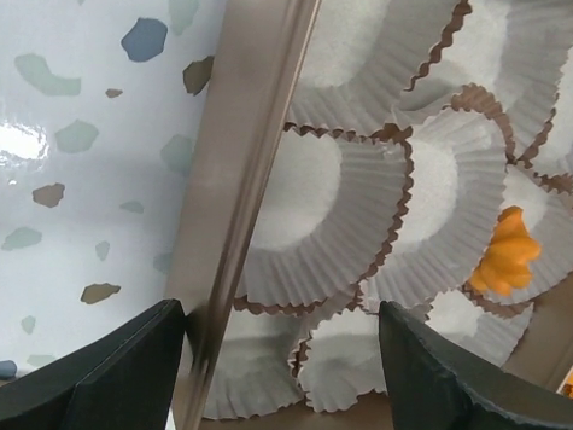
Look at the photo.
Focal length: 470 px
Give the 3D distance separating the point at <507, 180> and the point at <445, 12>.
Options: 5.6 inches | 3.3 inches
3.3 inches
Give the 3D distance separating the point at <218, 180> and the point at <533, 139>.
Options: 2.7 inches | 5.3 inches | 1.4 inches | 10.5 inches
5.3 inches
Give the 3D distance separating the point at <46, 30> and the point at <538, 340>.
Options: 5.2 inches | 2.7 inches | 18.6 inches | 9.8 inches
9.8 inches
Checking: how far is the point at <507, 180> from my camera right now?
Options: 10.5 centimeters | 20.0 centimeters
20.0 centimeters
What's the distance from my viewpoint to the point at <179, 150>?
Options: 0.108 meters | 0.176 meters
0.176 meters
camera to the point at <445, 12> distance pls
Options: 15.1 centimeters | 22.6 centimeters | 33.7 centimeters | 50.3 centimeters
15.1 centimeters
